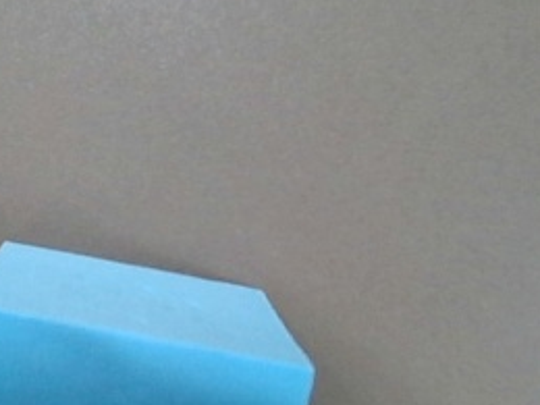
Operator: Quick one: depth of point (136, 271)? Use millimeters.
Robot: 184 millimeters
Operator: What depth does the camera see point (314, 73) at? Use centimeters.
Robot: 19.4 centimeters
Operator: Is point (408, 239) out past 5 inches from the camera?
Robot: yes
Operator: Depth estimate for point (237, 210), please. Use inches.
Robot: 7.6 inches
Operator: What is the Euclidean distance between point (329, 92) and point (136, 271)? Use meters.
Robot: 0.062 meters
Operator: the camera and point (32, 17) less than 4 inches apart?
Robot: no
